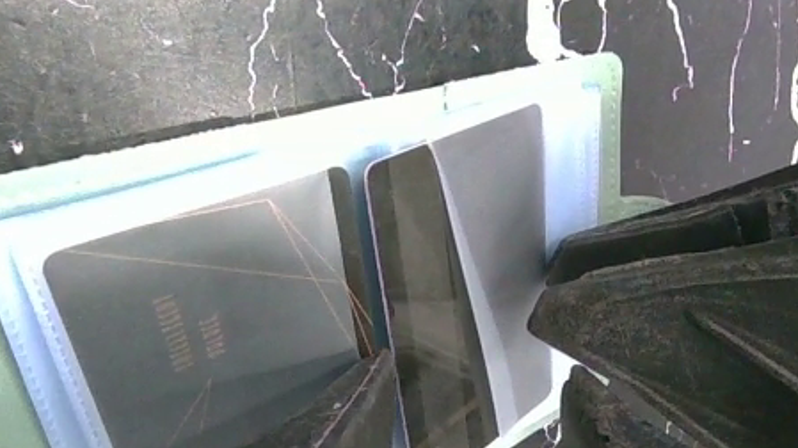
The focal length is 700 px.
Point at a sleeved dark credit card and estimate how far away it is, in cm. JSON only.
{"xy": [208, 319], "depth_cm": 12.3}
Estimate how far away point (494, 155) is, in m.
0.162
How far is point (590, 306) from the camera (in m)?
0.151
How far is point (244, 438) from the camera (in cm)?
13.5
